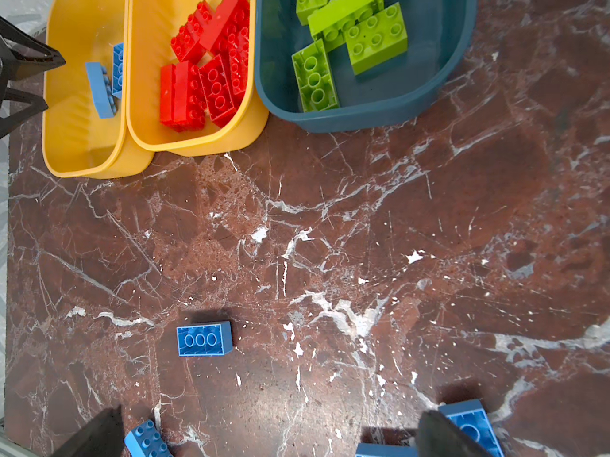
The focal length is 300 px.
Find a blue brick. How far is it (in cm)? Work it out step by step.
Location: (98, 76)
Edges: (95, 62), (107, 118)
Size in pixels = √((107 − 95)² + (118 − 62)²) = 57 px
Actual size ≈ 7.6 cm
Distance from the camera = focal length × actual size ÷ size in pixels = 300 × 7.6 ÷ 57 = 40.0 cm
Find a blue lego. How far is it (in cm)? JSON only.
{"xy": [148, 448], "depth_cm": 37.2}
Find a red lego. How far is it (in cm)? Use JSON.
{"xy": [230, 19], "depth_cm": 32.4}
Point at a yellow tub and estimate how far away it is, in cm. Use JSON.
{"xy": [163, 4], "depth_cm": 37.3}
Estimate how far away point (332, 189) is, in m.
0.30
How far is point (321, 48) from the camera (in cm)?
28.6
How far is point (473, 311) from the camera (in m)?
0.25
